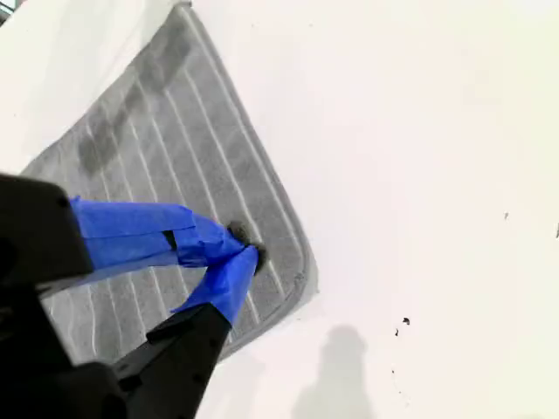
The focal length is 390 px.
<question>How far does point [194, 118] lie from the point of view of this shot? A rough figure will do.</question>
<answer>Estimated at 33 cm.</answer>
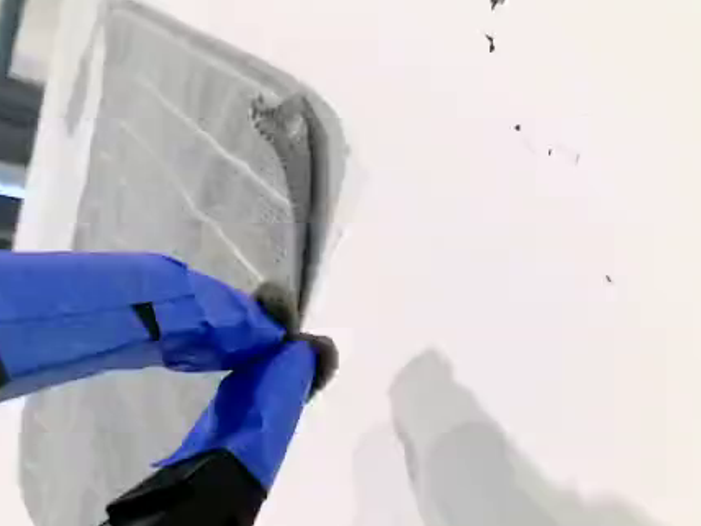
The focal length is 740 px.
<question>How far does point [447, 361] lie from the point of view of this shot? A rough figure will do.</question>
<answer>Estimated at 14 cm.</answer>
